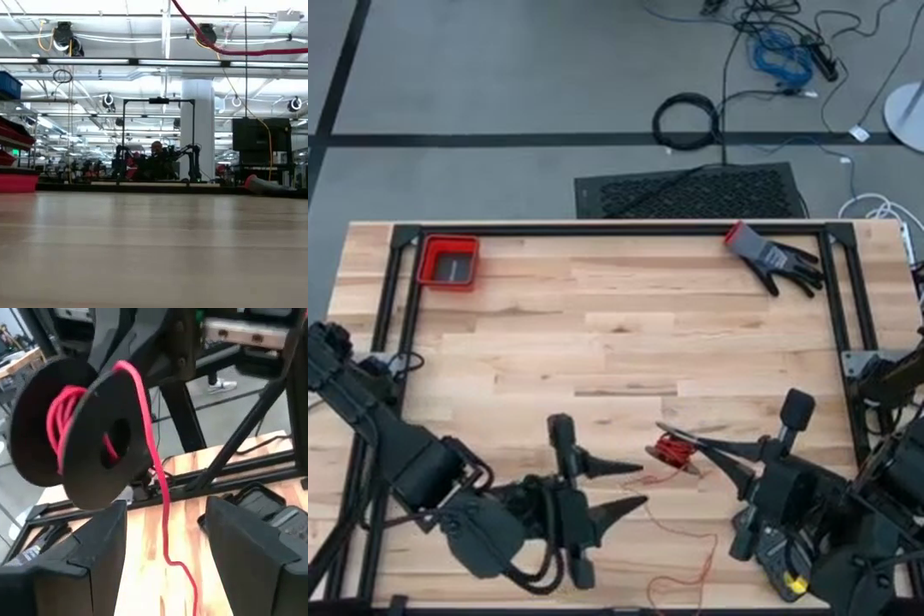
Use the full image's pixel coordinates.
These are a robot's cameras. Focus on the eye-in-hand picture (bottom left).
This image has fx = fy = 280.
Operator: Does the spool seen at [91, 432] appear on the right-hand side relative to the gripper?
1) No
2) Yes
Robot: 1)
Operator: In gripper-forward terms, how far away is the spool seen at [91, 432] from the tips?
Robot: 1.4 centimeters.
